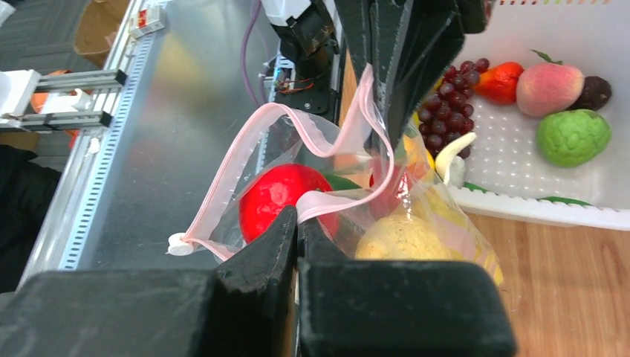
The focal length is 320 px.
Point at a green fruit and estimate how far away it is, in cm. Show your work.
Pixel: (573, 134)
Endpoints: (570, 110), (578, 165)
Apparent size = √((578 - 570)² + (165 - 110)²) = 56 px
Actual size ≈ 6.9 cm
Depth = focal length · actual size / apparent size = 320 · 6.9 / 56 = 39.4 cm
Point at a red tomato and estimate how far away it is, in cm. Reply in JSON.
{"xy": [276, 191], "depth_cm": 22.6}
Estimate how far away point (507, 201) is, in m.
0.305
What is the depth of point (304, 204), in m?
0.136
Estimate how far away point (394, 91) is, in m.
0.157
